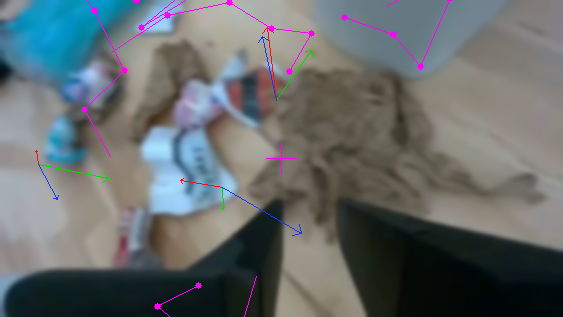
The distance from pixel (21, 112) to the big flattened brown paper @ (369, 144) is 0.50 metres.
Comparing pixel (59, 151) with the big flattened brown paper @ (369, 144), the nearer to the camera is the big flattened brown paper @ (369, 144).
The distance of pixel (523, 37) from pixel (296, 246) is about 0.27 metres.
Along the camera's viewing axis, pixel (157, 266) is 0.27 metres out.
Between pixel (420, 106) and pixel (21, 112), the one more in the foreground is pixel (420, 106).
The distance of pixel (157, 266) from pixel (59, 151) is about 0.19 metres.
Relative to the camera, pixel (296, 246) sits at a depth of 0.25 metres.
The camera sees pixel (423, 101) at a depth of 0.25 metres.
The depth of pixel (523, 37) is 0.25 metres.
